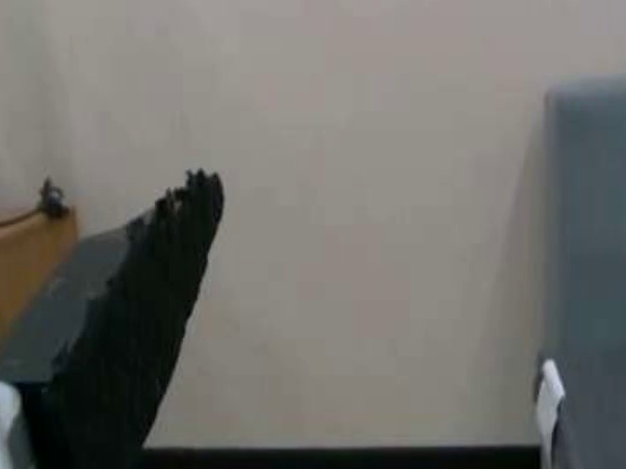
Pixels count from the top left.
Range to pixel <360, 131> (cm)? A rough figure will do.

104 cm.

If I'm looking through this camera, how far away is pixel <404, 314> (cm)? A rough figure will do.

108 cm.

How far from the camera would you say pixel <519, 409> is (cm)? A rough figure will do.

106 cm.

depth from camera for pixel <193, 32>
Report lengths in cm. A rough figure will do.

108 cm.

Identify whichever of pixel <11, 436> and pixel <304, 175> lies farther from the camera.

Pixel <304, 175>.

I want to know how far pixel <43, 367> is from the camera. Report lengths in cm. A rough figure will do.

8 cm.

